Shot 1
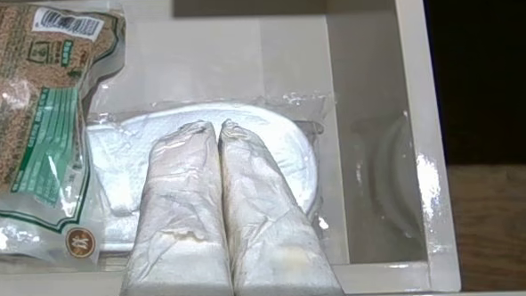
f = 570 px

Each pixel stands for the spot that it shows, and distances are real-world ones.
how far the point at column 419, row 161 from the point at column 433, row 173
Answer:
1 centimeter.
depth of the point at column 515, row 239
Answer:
92 centimeters.
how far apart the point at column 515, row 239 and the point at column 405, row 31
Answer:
67 centimeters.
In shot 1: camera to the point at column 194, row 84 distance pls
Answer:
48 centimeters.
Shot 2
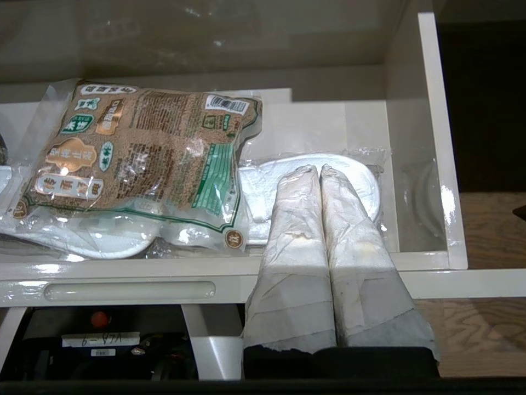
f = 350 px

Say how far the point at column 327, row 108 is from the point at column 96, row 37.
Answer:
31 centimeters.
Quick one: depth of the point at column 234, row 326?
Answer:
57 centimeters.
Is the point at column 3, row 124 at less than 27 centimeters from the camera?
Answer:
No.
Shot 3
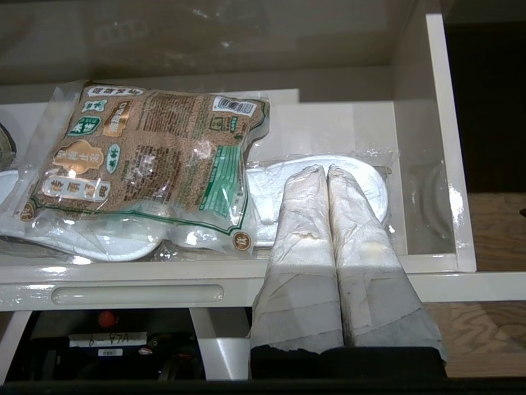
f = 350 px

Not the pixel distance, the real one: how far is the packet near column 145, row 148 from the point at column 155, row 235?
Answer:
11 centimeters.
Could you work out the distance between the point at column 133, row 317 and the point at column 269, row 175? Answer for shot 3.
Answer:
35 centimeters.
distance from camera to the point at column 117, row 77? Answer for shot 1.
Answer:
48 centimeters.
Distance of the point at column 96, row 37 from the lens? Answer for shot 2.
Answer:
44 centimeters.
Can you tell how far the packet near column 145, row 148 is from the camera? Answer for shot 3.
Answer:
45 centimeters.
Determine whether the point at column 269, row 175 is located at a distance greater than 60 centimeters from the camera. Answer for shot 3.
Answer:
No.
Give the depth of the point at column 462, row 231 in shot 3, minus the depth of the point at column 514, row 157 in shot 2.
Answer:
-54 centimeters.
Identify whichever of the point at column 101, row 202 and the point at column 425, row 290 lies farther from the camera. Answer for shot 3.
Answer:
The point at column 101, row 202.
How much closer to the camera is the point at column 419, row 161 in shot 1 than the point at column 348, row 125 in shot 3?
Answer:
14 centimeters.
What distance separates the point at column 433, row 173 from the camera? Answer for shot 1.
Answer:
33 centimeters.
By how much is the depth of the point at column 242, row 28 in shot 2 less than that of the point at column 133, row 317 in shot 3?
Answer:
17 centimeters.
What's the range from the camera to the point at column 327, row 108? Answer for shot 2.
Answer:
49 centimeters.
